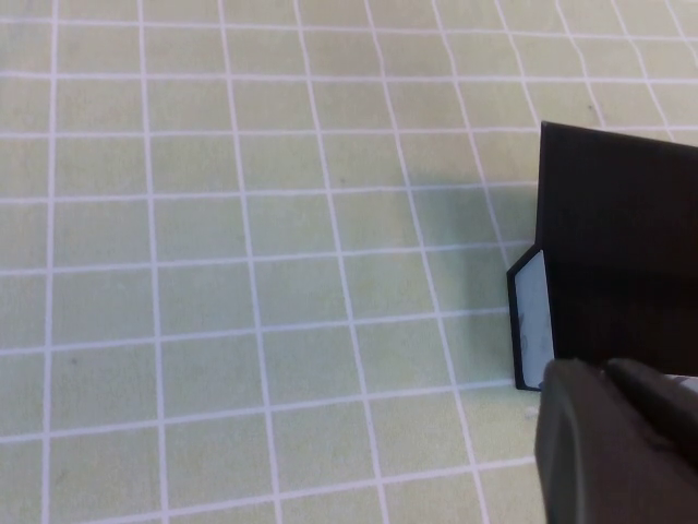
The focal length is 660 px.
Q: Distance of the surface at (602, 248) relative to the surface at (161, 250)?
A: Around 8.5 inches, point to point.
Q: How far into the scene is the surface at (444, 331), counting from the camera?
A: It's roughly 13.3 inches from the lens.
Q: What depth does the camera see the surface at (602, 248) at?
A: 12.7 inches.
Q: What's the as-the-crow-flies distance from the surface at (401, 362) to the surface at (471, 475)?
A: About 2.4 inches.
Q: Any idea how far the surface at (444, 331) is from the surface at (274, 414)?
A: I'd say 3.8 inches.
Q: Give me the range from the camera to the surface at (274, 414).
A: Depth: 11.9 inches.
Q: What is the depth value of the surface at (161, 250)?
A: It's about 12.9 inches away.
